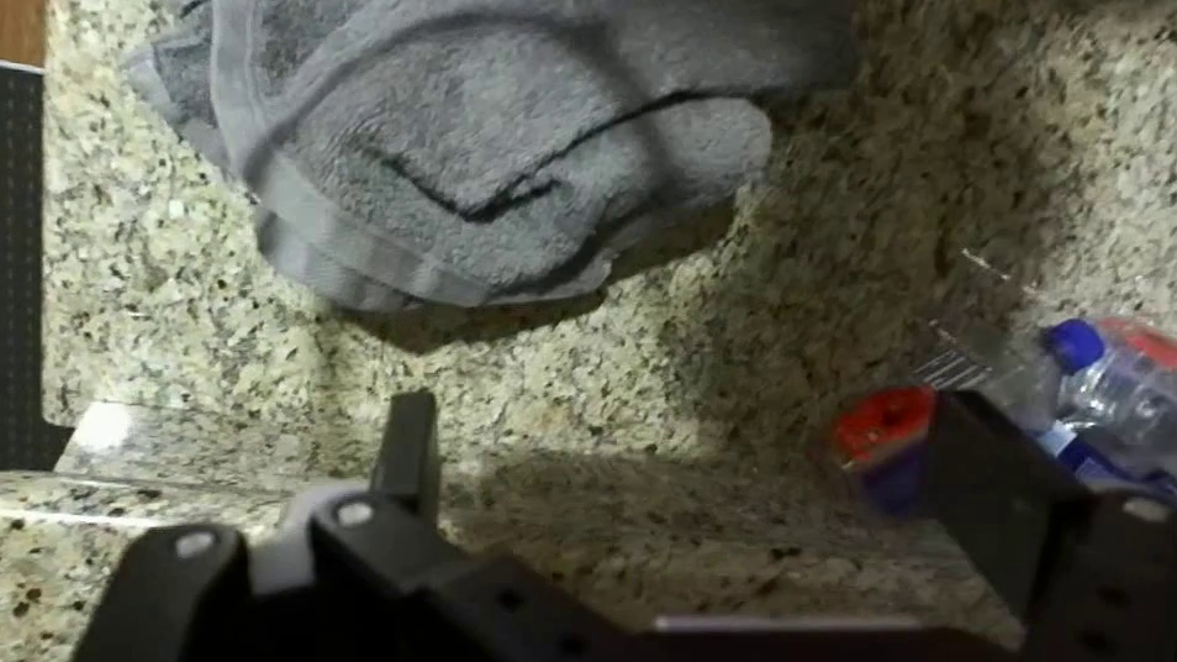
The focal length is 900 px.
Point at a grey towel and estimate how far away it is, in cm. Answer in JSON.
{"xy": [478, 117], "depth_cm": 33.4}
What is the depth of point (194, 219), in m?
0.48
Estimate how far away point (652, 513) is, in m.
0.53
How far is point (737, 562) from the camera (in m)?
0.49
